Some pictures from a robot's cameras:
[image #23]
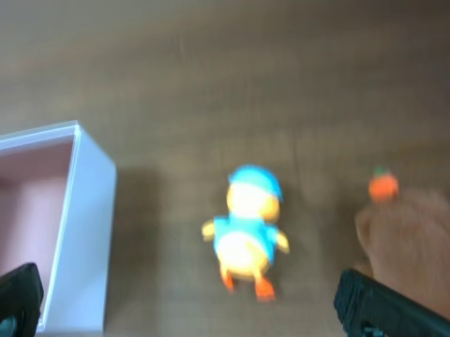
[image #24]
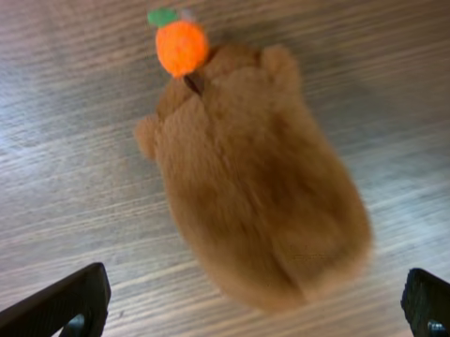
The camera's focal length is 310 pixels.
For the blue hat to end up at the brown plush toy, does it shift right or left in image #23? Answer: right
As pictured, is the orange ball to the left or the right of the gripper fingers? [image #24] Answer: left
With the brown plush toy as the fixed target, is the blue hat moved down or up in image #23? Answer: down
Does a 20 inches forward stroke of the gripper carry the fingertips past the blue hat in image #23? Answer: yep
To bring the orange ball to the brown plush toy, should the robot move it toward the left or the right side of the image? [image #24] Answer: right
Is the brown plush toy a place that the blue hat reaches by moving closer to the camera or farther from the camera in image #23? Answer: closer
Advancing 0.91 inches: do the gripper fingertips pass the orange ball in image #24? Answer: nope
